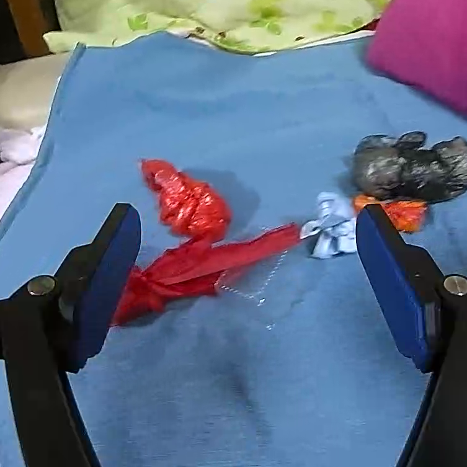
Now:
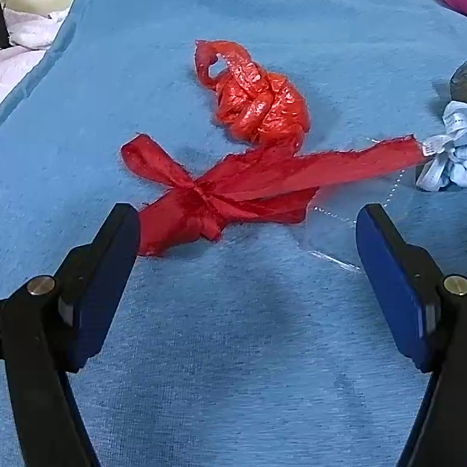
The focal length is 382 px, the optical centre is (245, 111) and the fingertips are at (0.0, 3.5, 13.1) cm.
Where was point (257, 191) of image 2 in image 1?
[180, 276]
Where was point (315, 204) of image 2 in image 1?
[221, 283]
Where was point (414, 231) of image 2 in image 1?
[312, 292]
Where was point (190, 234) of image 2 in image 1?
[141, 309]
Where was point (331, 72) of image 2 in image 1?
[255, 164]
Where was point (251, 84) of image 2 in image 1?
[178, 194]
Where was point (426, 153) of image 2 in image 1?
[302, 236]
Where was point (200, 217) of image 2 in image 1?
[146, 297]
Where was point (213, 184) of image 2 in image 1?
[152, 273]
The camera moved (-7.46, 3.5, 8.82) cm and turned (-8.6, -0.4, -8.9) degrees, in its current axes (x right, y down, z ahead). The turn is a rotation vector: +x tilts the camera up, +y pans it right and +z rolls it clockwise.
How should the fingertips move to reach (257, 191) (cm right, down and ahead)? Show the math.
In image 1: (180, 276)
Lens distortion: too large to triangulate
Depth by eye ≈ 21.6 cm
Right of the camera = (x − centre x) × depth / focal length = (257 − 245) × 21.6 / 382 = 0.7 cm
Down from the camera = (y − centre y) × depth / focal length = (191 − 111) × 21.6 / 382 = 4.5 cm
From the fingertips = (right, down, depth) − fingertips = (0.7, 4.5, 21.6) − (0.0, 3.5, 13.1) = (0.7, 1.0, 8.5) cm
Between the fingers? no
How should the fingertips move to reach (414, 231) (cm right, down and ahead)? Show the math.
In image 1: (312, 292)
Lens distortion: too large to triangulate
Depth by eye ≈ 22.5 cm
Right of the camera ≈ 11.1 cm
Down from the camera ≈ 7.9 cm
From the fingertips = (right, down, depth) − fingertips = (11.1, 7.9, 22.5) − (0.0, 3.5, 13.1) = (11.1, 4.4, 9.4) cm
Between the fingers? no
